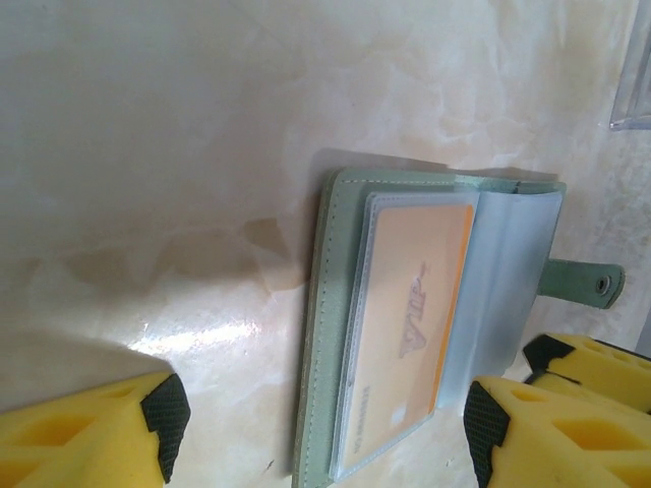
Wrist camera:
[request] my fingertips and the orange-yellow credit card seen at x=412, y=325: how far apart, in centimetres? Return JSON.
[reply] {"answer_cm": 5}
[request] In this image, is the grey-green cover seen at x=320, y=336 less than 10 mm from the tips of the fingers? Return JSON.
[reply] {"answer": false}
